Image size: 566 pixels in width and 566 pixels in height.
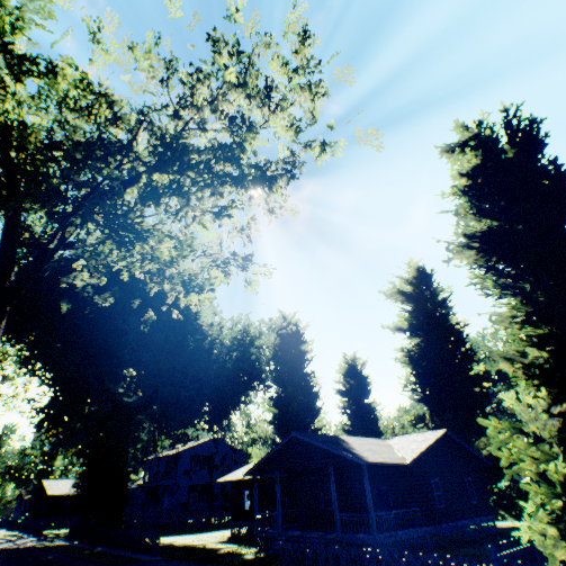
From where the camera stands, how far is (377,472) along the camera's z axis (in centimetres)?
2590

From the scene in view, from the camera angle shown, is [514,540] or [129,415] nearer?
[514,540]

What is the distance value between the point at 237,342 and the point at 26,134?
31.1m

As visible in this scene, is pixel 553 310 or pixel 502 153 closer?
pixel 553 310

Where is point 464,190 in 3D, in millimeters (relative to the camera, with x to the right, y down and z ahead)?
(6856, -3558, 13927)

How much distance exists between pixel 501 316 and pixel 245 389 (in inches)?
1078

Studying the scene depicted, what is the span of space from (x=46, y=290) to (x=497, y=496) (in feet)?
139

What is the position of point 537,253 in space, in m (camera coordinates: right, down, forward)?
(7.95, -0.96, 11.67)

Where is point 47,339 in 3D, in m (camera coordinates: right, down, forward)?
(-20.95, 4.92, 31.23)

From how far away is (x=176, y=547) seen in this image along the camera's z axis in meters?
27.9

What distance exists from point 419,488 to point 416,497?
59 cm

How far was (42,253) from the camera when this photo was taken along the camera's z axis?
7223mm

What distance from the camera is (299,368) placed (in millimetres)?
38835

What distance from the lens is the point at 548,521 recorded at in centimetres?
977

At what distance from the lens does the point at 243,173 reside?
7327mm

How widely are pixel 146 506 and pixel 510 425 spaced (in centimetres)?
5334

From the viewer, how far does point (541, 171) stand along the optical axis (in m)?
12.5

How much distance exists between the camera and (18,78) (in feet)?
24.2

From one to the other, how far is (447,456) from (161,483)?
33859 millimetres

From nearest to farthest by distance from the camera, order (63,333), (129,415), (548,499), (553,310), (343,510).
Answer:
(548,499) → (553,310) → (343,510) → (63,333) → (129,415)

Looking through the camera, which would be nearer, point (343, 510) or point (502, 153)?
point (502, 153)

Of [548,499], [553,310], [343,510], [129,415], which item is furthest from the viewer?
[129,415]

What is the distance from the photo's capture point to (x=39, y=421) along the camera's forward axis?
3919 centimetres
